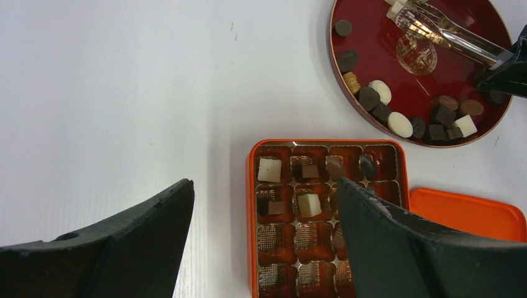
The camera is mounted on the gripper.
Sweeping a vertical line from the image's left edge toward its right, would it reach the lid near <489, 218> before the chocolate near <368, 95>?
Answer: No.
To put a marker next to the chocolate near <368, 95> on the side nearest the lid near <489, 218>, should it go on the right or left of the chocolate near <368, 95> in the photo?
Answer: Right.
